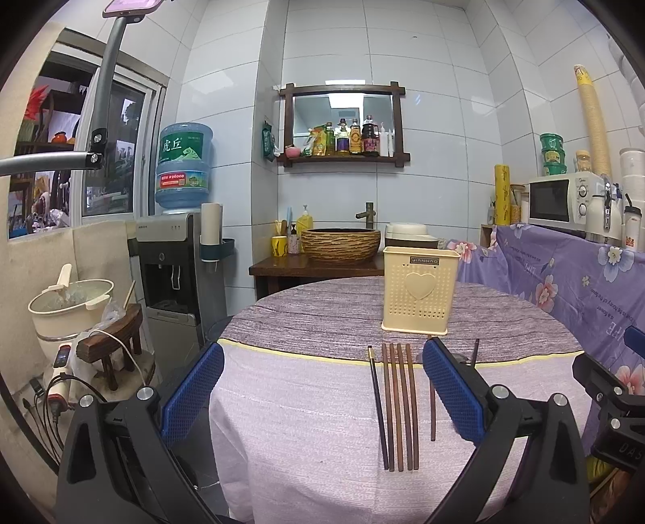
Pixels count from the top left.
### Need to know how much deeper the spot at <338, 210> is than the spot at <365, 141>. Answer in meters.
0.2

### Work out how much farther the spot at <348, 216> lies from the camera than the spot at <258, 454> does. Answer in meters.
1.3

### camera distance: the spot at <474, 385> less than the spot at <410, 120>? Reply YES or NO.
YES

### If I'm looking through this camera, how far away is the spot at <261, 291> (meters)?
1.2

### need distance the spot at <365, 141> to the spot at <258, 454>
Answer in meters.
1.4

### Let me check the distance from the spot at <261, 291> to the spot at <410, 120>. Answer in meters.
1.3

